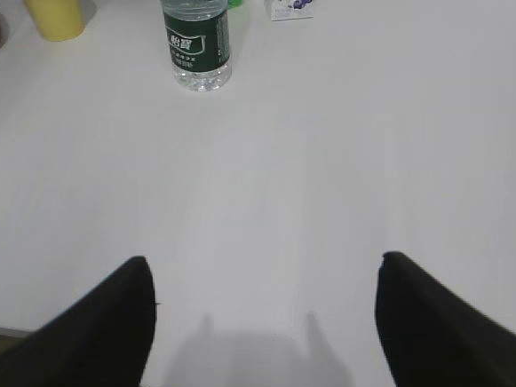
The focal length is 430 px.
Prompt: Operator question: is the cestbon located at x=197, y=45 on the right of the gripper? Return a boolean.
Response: False

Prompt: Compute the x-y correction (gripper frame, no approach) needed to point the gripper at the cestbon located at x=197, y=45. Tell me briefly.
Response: It's 56 millimetres to the left and 36 millimetres up.

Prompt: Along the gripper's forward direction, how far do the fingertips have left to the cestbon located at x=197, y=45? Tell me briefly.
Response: Looks like 302 millimetres.

